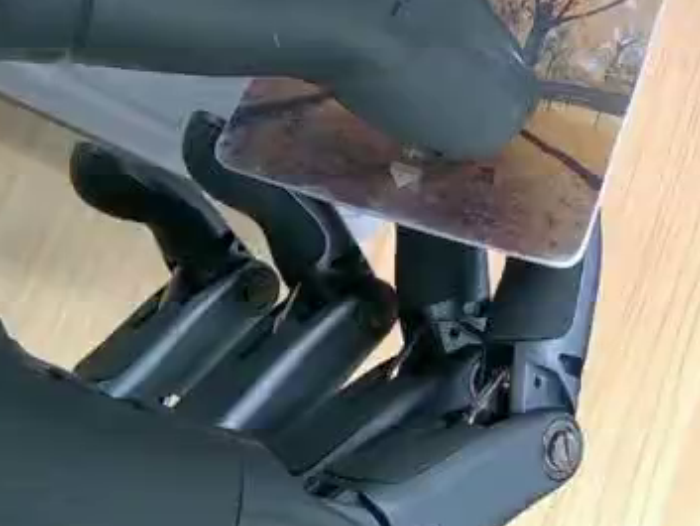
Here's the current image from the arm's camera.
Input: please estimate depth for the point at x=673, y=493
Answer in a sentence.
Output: From where the picture was taken, the point at x=673, y=493 is about 29.7 cm away.
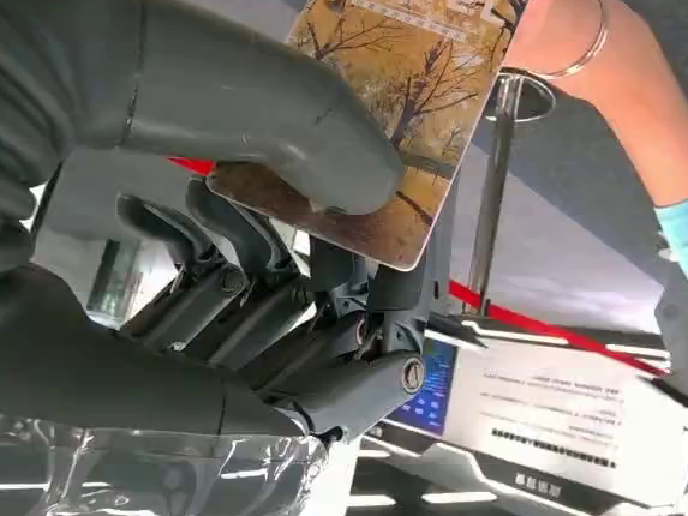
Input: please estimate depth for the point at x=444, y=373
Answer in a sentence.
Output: From where the picture was taken, the point at x=444, y=373 is about 859.1 cm away.
